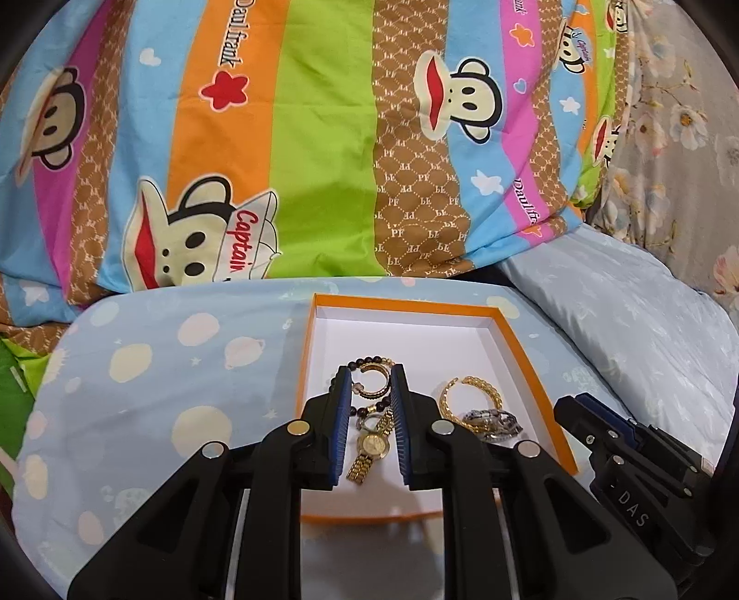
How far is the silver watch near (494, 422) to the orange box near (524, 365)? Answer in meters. Approx. 0.074 m.
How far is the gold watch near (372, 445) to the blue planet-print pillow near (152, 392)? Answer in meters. Approx. 0.188 m.
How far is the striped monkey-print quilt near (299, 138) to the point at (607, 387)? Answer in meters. Approx. 0.509 m.
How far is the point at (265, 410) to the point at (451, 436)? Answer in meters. Approx. 0.169 m.
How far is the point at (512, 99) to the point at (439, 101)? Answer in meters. Approx. 0.188 m.
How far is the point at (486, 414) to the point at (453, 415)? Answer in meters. Approx. 0.028 m.
